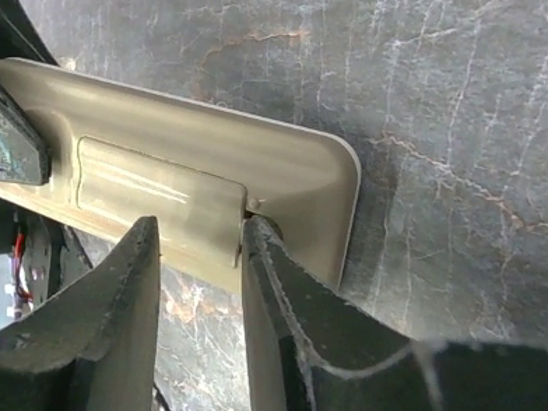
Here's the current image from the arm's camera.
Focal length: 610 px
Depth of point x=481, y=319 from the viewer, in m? Looks like 0.132 m.
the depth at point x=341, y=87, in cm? 16.2 cm.
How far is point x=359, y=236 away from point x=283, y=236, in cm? Approximately 2.1 cm.
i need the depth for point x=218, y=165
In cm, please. That's 15.3 cm.
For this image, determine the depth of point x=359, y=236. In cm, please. Somewhere near 16.0 cm.
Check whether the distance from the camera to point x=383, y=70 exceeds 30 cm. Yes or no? no
